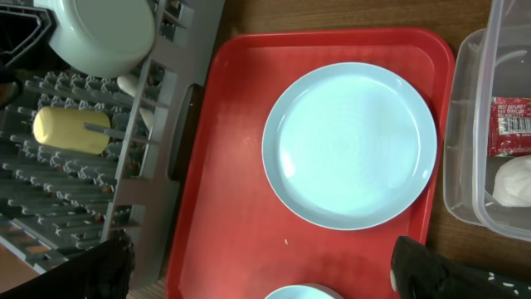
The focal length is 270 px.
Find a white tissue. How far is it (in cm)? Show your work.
Pixel: (511, 194)
Endpoints: (511, 159), (511, 206)
Apparent size = 206 - 159 = 47 px
True size ≈ 3.8 cm
Depth = focal length · true size / apparent size = 270 · 3.8 / 47 = 21.8 cm
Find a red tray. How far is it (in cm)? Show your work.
Pixel: (250, 250)
Endpoints: (193, 148), (435, 184)
Apparent size = √((435 - 193)² + (184 - 148)²) = 245 px
True size ≈ 29.8 cm
Depth = focal length · true size / apparent size = 270 · 29.8 / 245 = 32.8 cm
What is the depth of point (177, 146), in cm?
38.7
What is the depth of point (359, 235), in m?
0.291
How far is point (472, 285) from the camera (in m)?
0.061
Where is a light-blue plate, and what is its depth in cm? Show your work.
Pixel: (349, 141)
Endpoints: (262, 146), (436, 146)
Apparent size = 436 - 262 = 174 px
True size ≈ 18.6 cm
Depth = focal length · true size / apparent size = 270 · 18.6 / 174 = 28.9 cm
